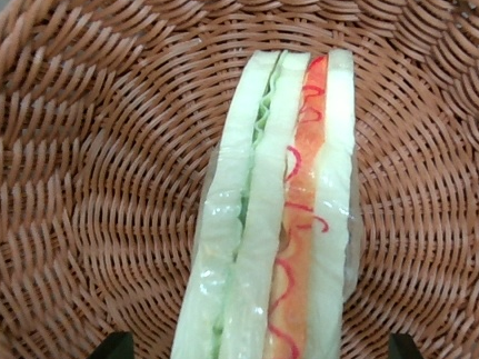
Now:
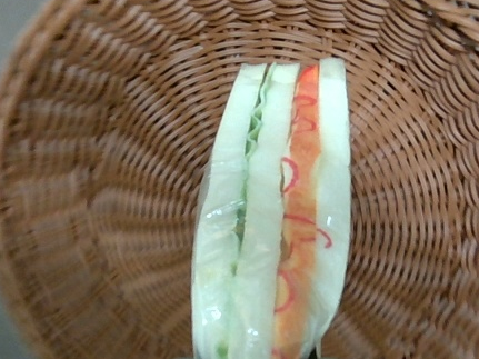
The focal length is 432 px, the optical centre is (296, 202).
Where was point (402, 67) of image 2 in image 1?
[419, 63]
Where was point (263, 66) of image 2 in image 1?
[278, 53]
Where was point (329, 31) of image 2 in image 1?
[340, 24]
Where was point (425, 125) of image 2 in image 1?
[443, 125]
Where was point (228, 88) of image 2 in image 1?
[229, 84]
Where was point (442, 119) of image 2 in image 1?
[461, 120]
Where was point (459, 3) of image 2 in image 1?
out of view
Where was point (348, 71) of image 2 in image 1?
[361, 67]
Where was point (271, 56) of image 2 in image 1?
[278, 49]
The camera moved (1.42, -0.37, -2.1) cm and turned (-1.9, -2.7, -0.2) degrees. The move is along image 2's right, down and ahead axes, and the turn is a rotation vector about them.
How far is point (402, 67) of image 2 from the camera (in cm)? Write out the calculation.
Match in image 1: (419, 63)
Lens distortion: small
Without the rotation = (419, 63) rotated by (1.9, 2.7, 0.2) degrees = (443, 45)
Disparity in x = 443 - 402 = 41 px
Pixels from centre = 443 - 296 = 147 px
Depth = (focal length * move right - pixels from centre * move ahead) / disparity = (432 * 1.42 - 147 * (-2.1)) / 41 = (613.44 - (-308.7)) / 41 = 922.14 / 41 = 22.5 cm
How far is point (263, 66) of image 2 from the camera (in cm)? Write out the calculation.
Match in image 1: (278, 53)
Lens distortion: small
Without the rotation = (278, 53) rotated by (1.9, 2.7, 0.2) degrees = (299, 37)
Disparity in x = 299 - 263 = 36 px
Pixels from centre = 299 - 296 = 3 px
Depth = (focal length * move right - pixels from centre * move ahead) / disparity = (432 * 1.42 - 3 * (-2.1)) / 36 = (613.44 - (-6.3)) / 36 = 619.74 / 36 = 17.2 cm
